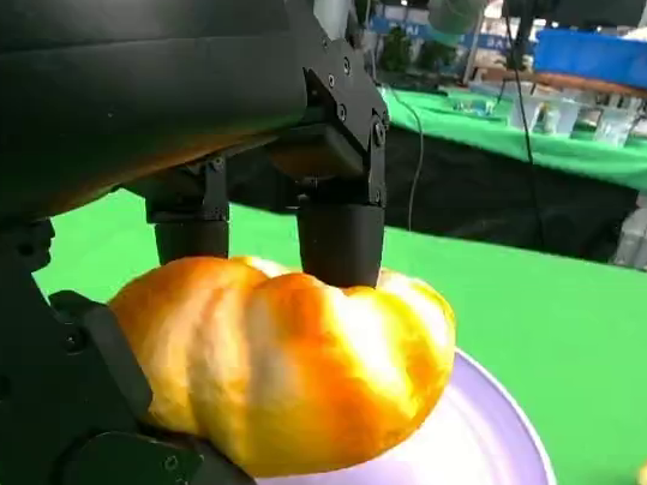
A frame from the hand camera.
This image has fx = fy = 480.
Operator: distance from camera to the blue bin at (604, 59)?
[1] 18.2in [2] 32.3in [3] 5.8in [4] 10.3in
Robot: 2
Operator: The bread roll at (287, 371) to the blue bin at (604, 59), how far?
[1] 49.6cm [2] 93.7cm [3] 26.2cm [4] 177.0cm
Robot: 2
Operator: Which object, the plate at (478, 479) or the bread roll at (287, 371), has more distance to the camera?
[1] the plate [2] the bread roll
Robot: 1
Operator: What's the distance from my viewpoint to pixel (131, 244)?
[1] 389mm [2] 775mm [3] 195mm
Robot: 1
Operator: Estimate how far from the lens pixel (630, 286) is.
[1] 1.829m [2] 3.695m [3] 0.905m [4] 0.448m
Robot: 4
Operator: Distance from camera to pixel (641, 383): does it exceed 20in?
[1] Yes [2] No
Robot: 2
